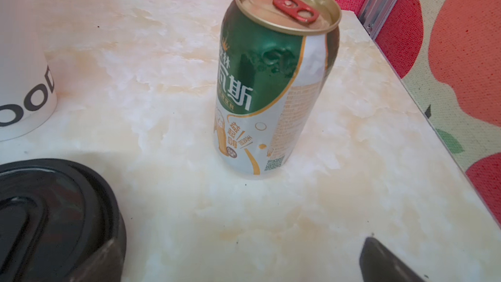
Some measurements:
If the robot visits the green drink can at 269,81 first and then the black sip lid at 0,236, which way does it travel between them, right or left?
Left.
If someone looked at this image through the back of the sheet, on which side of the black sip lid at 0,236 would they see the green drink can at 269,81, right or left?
Left.
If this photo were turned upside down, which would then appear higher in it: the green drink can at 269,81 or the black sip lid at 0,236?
The black sip lid.
